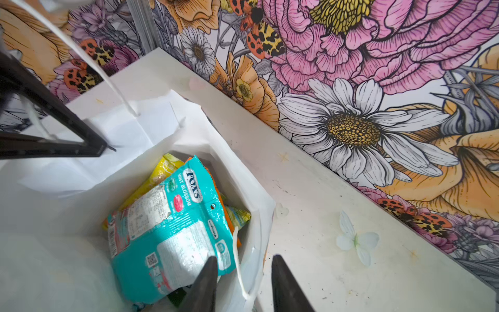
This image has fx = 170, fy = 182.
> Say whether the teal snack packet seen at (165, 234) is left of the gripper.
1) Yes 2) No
1)
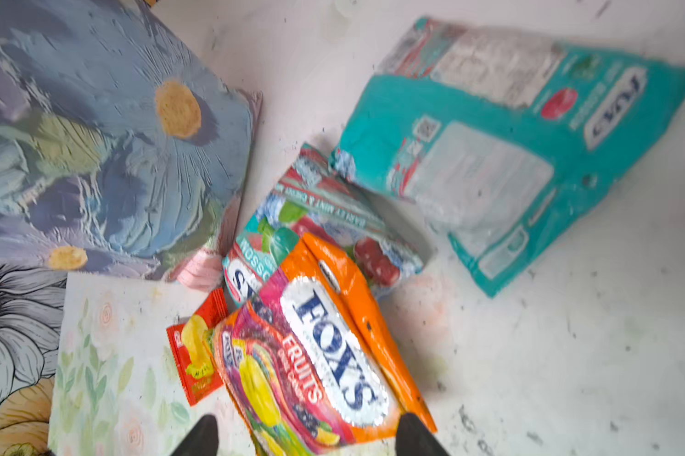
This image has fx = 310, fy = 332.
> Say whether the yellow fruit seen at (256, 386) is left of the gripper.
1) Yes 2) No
1)
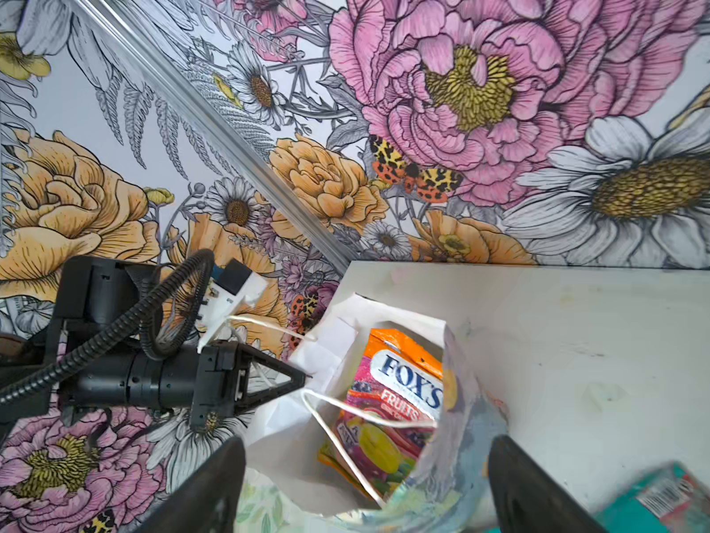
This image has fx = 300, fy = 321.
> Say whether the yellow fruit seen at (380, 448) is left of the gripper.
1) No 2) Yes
1)
